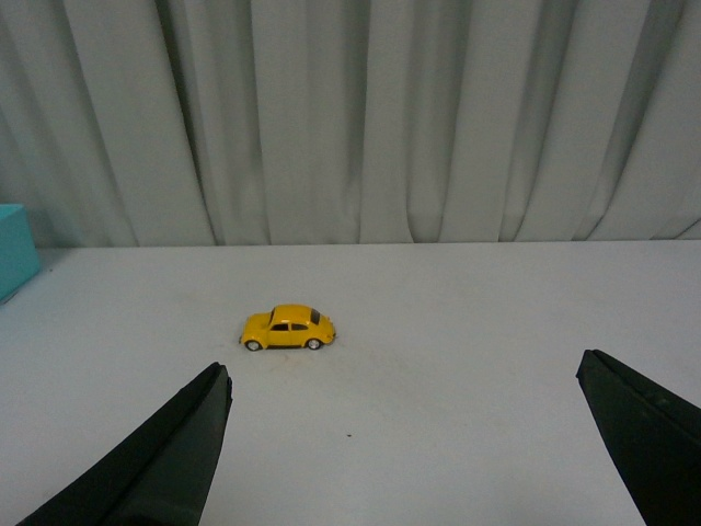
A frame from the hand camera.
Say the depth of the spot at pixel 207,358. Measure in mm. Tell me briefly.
Around 486 mm.
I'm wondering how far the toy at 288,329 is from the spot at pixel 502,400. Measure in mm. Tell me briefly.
Close to 229 mm.
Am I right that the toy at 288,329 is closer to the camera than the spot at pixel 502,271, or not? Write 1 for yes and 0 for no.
1
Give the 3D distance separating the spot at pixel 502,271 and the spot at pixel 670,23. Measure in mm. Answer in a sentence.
They're about 357 mm apart.
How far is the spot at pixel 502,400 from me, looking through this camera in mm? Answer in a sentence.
The depth is 428 mm.
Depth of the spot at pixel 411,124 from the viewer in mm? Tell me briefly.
Estimated at 576 mm.
